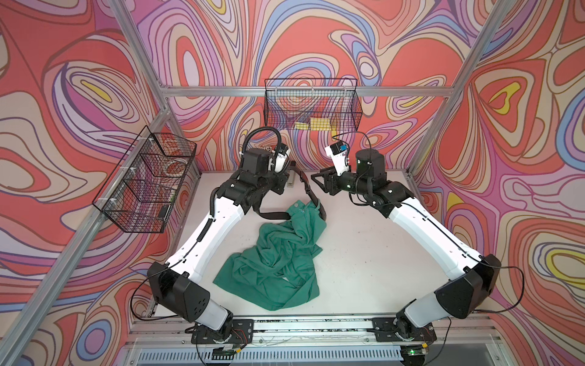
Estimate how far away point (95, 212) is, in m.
0.604
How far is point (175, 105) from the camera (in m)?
0.968
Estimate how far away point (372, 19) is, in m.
0.765
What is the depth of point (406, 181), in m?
1.212
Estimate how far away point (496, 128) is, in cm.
73.9
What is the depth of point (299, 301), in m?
0.776
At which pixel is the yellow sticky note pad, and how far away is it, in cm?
(318, 125), 85.3 cm
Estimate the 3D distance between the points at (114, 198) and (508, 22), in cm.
132.6
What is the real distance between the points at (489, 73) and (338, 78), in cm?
52.3
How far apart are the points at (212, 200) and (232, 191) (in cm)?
4.9
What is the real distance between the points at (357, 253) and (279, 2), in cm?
94.4
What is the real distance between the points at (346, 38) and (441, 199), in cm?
78.8
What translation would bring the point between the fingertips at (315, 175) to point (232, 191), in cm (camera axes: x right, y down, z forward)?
-21.5, 5.5, -21.1
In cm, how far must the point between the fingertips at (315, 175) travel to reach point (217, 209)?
35.2
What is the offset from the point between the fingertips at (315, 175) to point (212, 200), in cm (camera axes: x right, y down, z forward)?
-25.3, 7.6, -23.5
